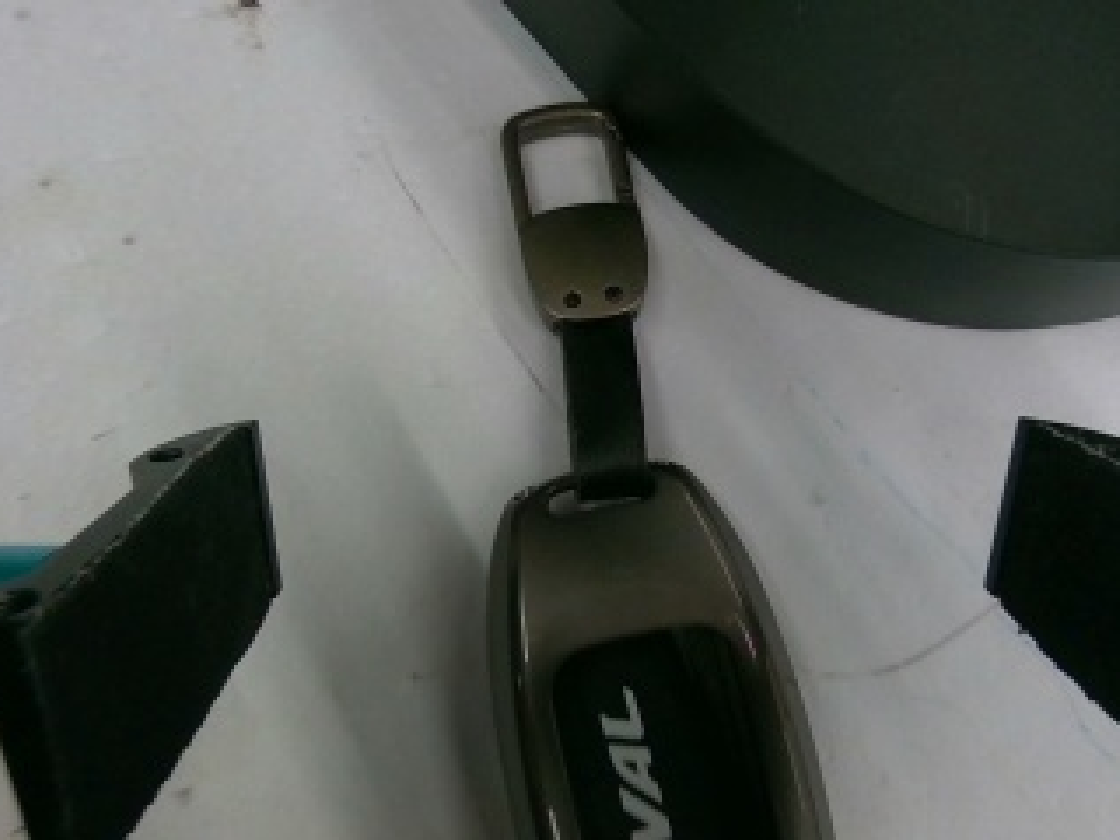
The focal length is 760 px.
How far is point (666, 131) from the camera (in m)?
0.124
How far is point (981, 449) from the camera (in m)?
0.125
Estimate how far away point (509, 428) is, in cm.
12.6
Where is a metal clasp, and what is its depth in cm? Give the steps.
Position in the image: (582, 239)
Edge pixels: (520, 224), (633, 201)
Apparent span = √((633 − 520)² + (224 − 201)²) = 115 px
Physical span ≈ 1.9 cm
Distance = focal length × physical span / apparent span = 760 × 1.9 / 115 = 12.6 cm
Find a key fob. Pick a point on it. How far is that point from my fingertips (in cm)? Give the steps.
Where the fingertips would meet: pixel (608, 463), depth ≈ 11.2 cm
Key fob: pixel (656, 736), depth ≈ 10.0 cm
Forward = object depth − fingertip depth = 10.0 − 11.2 = -1.2 cm
Right of the fingertips ≈ 0.5 cm
Down from the fingertips ≈ 3.6 cm
Distance = √(forward² + right² + down²) = √((-1.2)² + 0.5² + 3.6²) = 3.8 cm
